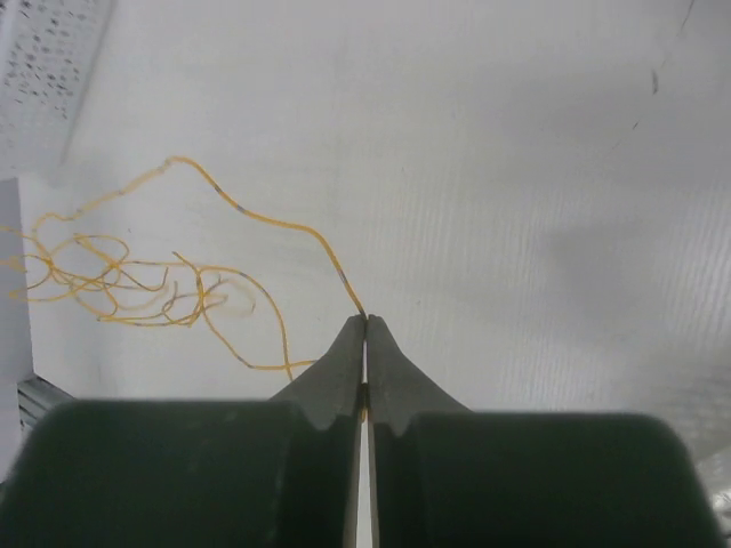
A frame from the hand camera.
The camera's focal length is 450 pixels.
Can you estimate how far the point at (379, 365) is from the point at (201, 335) in mm? Format: JSON
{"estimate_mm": 424}
how about the point at (473, 95), is it farther than 180 mm from the camera
Format: JSON
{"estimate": true}
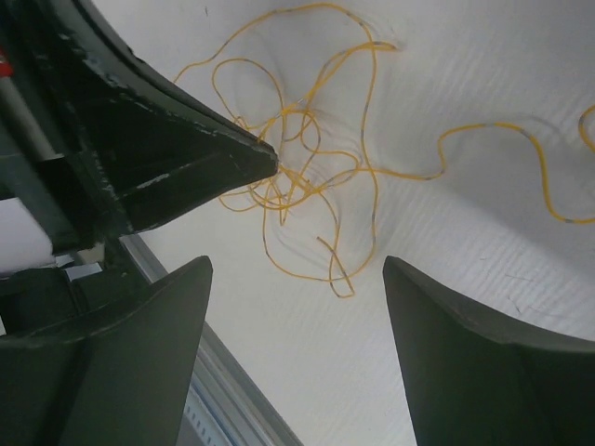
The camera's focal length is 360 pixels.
Can you estimate how far the point at (506, 70) is from the point at (201, 321) in mm? Format: JSON
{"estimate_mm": 167}
how about the point at (250, 275), is it farther than 150 mm from the camera
Format: JSON
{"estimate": true}
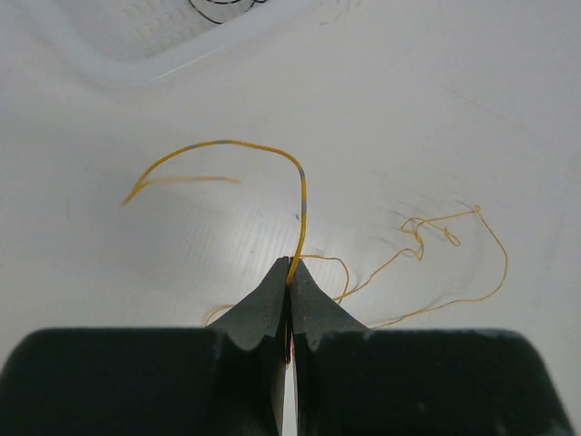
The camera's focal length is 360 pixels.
Can you estimate how far the point at (207, 109) is from the point at (48, 247) in mm? Format: JSON
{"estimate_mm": 162}
how about the point at (425, 30), is it farther than 200 mm from the camera
Format: JSON
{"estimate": true}
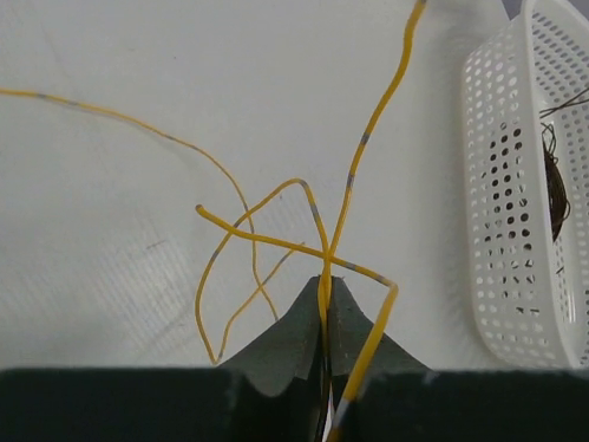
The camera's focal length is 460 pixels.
Can you estimate how far the point at (149, 13) is from the point at (17, 119) in mm? Format: JSON
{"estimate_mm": 96}
how about the point at (149, 13), is it farther than 500 mm from the camera
Format: JSON
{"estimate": false}
